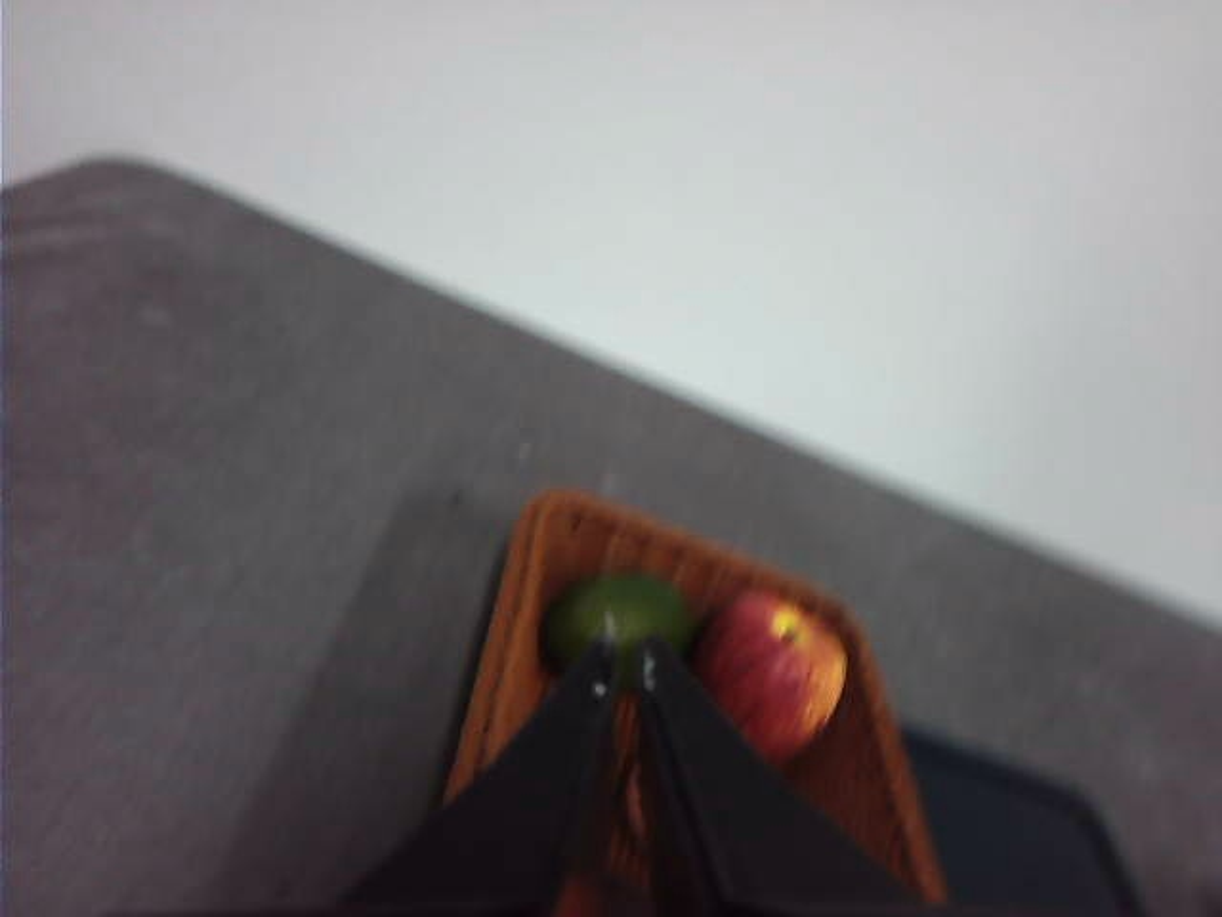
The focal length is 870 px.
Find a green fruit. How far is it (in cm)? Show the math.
Location: (617, 610)
Opposite edges: (541, 631), (687, 603)
Size in pixels = √((687 − 541)² + (631 − 603)²) = 149 px
True size ≈ 7.2 cm
Distance from the camera = focal length × true size ÷ size in pixels = 870 × 7.2 ÷ 149 = 42.0 cm
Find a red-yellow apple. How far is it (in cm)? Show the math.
Location: (774, 669)
Opposite edges: (716, 612), (827, 723)
Size in pixels = √((827 − 716)² + (723 − 612)²) = 157 px
True size ≈ 7.0 cm
Distance from the camera = focal length × true size ÷ size in pixels = 870 × 7.0 ÷ 157 = 38.8 cm
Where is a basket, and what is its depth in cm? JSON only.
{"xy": [841, 765], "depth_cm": 40.7}
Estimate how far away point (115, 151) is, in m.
0.70
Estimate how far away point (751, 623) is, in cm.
40.6
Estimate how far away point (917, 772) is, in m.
0.49
